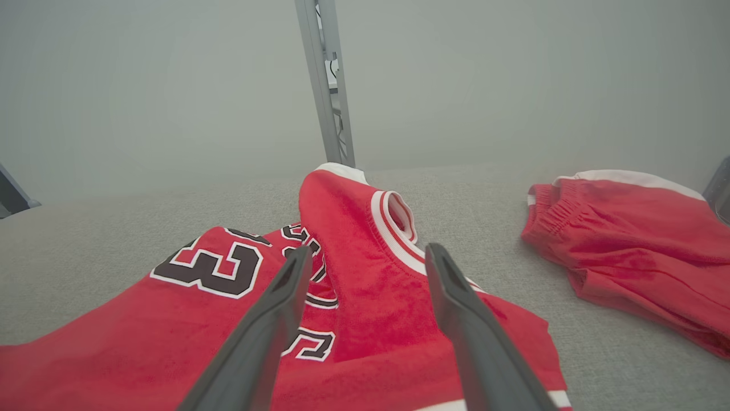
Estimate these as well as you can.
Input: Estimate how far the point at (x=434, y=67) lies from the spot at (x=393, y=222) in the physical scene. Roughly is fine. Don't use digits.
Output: Twenty inches
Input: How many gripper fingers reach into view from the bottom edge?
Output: Two fingers
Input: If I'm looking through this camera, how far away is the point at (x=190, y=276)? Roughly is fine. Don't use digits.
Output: Eight inches
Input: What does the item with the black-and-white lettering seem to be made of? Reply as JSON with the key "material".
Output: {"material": "fabric"}
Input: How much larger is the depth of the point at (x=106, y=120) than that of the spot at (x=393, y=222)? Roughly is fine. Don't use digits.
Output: Eighteen inches
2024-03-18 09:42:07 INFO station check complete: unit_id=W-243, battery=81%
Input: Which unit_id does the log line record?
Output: The log line records the unit_id as W-243.
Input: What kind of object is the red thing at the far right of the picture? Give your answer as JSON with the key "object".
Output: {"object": "crumpled red garment with a white band"}
